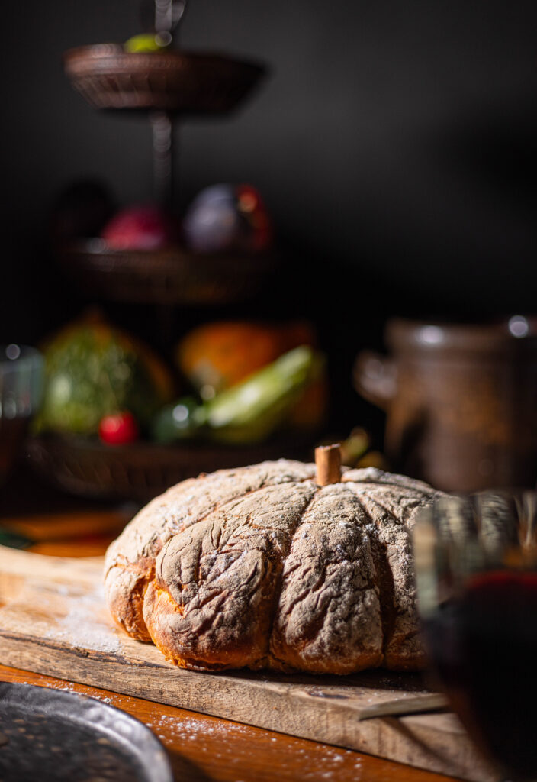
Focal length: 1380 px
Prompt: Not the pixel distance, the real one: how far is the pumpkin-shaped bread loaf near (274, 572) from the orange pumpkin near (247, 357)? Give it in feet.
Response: 1.7

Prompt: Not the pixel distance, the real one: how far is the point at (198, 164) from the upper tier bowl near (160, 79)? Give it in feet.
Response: 0.9

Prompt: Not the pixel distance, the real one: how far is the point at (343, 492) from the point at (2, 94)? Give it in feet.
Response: 2.8

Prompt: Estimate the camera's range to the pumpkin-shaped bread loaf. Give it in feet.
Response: 3.1

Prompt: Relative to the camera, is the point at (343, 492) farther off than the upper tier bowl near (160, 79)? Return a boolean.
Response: False

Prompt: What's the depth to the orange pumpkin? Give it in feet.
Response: 4.8

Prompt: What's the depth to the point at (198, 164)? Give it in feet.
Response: 5.2

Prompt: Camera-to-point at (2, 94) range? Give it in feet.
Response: 5.4

